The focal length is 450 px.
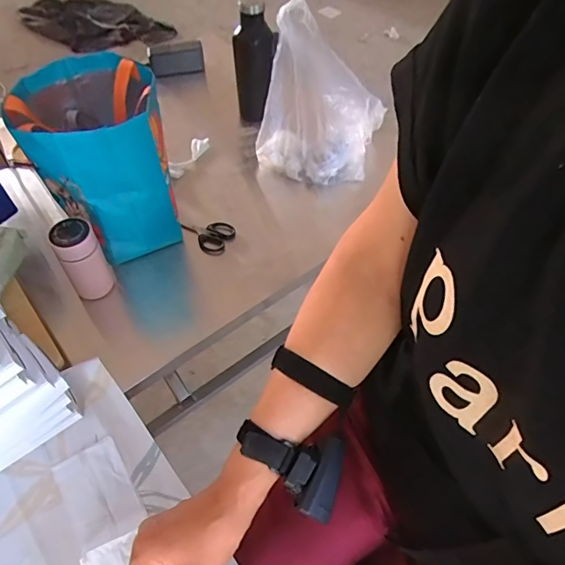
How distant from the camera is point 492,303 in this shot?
25.6 centimetres

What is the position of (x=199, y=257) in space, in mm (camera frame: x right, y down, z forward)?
(-149, -44, 800)

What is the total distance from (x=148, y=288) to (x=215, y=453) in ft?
1.597

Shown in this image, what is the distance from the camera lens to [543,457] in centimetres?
24.6

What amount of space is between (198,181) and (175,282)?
244 millimetres

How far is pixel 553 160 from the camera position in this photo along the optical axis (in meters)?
0.215

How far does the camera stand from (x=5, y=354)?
413mm

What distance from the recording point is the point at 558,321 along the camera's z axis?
22.7 cm

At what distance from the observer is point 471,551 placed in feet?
1.194

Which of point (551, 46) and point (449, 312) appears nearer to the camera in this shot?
point (551, 46)

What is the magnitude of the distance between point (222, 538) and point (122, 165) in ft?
1.660

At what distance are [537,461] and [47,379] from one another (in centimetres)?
45.3

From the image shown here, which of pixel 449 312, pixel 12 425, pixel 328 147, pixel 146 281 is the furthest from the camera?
pixel 328 147

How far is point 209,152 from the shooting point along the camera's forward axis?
0.984m

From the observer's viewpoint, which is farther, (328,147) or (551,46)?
(328,147)

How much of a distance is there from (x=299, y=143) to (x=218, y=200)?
190 mm

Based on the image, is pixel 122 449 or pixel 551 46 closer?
pixel 551 46

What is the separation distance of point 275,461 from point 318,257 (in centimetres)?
47.7

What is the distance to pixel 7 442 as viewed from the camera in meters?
0.473

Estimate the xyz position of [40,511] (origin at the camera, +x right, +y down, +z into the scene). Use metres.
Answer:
(-0.277, 0.262, 0.473)

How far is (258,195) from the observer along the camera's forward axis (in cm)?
91.6

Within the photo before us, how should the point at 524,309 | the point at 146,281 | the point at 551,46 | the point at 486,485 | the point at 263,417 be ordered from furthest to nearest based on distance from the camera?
the point at 146,281
the point at 263,417
the point at 486,485
the point at 524,309
the point at 551,46

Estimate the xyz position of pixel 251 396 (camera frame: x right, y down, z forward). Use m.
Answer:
(-0.081, 0.293, 1.134)
